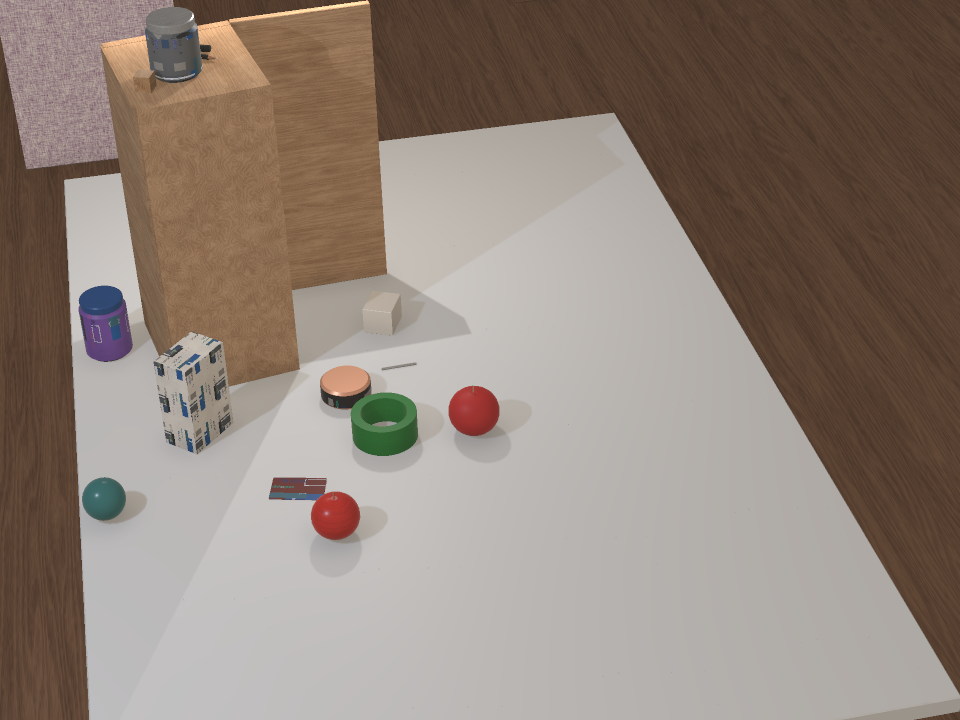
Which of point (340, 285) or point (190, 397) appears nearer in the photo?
point (190, 397)

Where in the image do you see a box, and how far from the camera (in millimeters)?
(193, 392), 2826 millimeters

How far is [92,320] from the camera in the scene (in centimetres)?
304.9

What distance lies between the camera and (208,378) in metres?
2.852

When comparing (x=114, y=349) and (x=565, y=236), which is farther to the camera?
(x=565, y=236)

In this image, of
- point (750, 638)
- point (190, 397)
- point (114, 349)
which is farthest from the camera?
point (114, 349)

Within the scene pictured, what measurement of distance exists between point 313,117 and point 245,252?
31.9 cm

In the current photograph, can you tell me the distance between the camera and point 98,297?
3.066m

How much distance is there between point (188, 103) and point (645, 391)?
2.923ft

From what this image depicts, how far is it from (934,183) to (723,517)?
2.373 metres

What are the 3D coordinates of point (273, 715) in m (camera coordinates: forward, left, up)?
(2.418, 0.280, -0.481)

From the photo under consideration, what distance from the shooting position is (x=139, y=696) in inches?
96.57

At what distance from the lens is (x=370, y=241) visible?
3.259m

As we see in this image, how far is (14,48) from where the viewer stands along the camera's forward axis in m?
4.792

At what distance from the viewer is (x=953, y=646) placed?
3401mm

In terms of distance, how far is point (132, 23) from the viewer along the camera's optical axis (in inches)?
189.83

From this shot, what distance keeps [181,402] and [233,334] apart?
0.635ft

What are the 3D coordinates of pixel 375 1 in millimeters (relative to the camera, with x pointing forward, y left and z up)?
(5874, 344, 1179)
